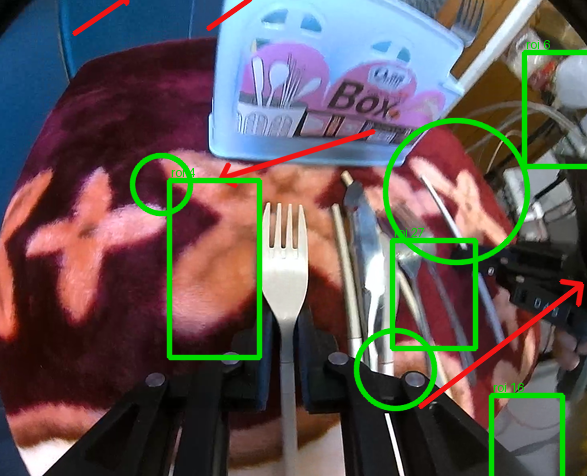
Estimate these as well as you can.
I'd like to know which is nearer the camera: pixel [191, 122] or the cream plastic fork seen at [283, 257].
The cream plastic fork seen at [283, 257].

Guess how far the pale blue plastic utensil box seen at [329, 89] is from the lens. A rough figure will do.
130 millimeters.

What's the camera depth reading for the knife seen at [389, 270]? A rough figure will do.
146 millimeters.

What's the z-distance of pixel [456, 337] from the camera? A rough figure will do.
151 millimeters.

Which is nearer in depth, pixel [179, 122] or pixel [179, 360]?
Pixel [179, 360].

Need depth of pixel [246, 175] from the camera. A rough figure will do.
165 millimeters.

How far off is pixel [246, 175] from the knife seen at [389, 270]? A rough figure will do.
114 millimeters.

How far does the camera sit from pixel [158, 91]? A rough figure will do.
190 millimeters.

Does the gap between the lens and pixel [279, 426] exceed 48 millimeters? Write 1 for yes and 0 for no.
1

